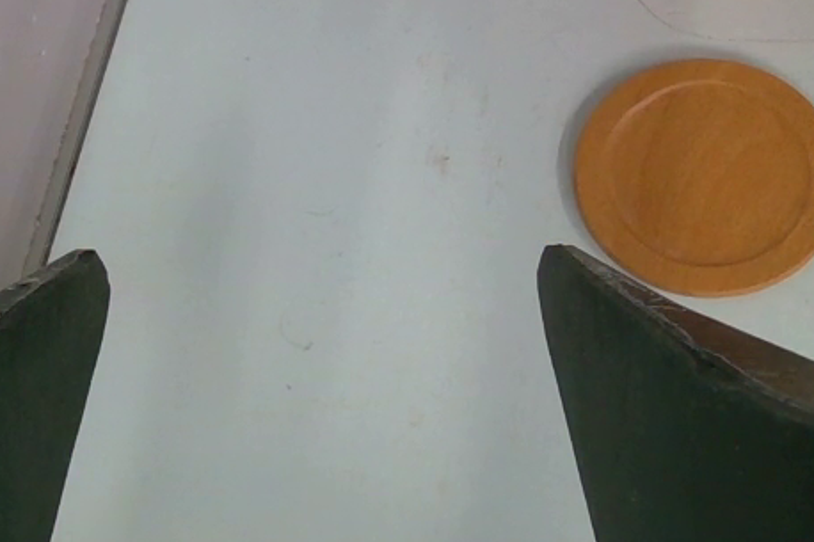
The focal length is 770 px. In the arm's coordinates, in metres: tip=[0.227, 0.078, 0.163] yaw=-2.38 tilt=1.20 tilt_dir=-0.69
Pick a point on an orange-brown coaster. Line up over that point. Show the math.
Orange-brown coaster: at (706, 164)
Spot straight below the gripper: (446, 339)
Gap right in the image ≈ 0.098 m
Gap up in the image ≈ 0.058 m
Image right, in the arm's axes = (cos(yaw), sin(yaw)) = (cos(-2.38), sin(-2.38)) = (-0.724, -0.690)
Image up, in the arm's axes = (-sin(yaw), cos(yaw)) = (0.690, -0.724)
Move = gap right · image right + gap up · image up = 0.098 · (-0.724, -0.690) + 0.058 · (0.690, -0.724) = (-0.031, -0.110) m
Target = tip + move = (0.227, 0.078) + (-0.031, -0.110) = (0.196, -0.032) m
Length of the move = √((-0.031)² + (-0.110)²) = 0.114 m
Lined up before the move (within 0.02 m)? 0.114 ≥ 0.02, so no
